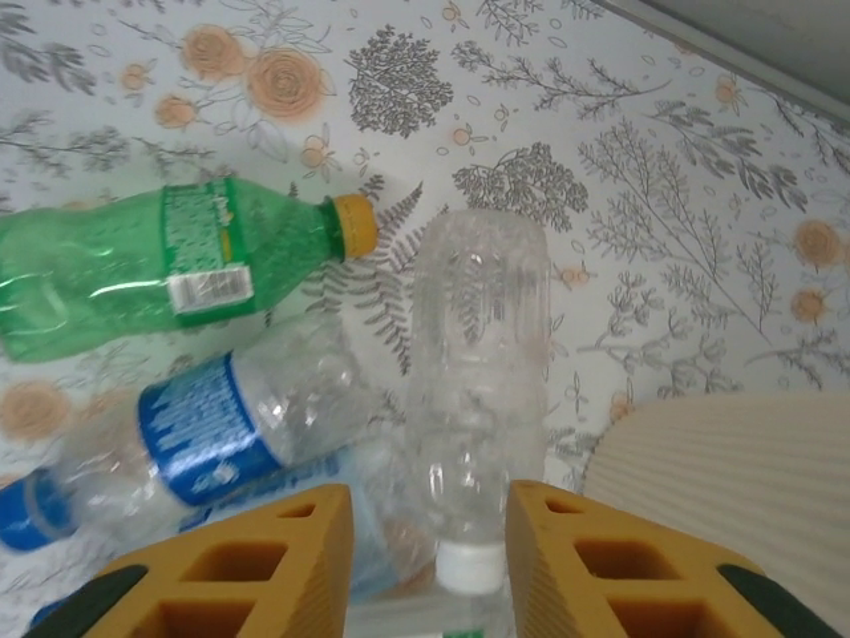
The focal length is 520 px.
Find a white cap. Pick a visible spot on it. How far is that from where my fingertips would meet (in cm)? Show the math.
Where the fingertips would meet: at (429, 508), depth ≈ 9.4 cm
White cap: at (470, 568), depth ≈ 22.2 cm
Forward = object depth − fingertip depth = 22.2 − 9.4 = 12.8 cm
Right of the fingertips ≈ 1.8 cm
Down from the fingertips ≈ 7.3 cm
Straight-line distance = √(forward² + right² + down²) = √(12.8² + 1.8² + 7.3²) = 14.8 cm
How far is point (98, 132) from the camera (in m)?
0.262
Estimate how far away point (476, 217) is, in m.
0.282
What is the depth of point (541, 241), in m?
0.286
